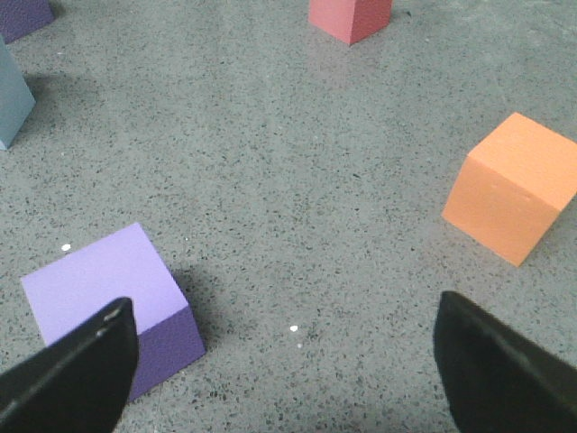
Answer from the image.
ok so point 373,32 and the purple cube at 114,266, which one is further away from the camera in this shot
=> point 373,32
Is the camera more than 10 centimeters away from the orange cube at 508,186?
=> Yes.
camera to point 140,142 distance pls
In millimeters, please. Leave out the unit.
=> 365
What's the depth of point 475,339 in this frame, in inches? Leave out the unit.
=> 4
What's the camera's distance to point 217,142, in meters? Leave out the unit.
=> 0.37
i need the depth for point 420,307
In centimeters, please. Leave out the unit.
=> 28
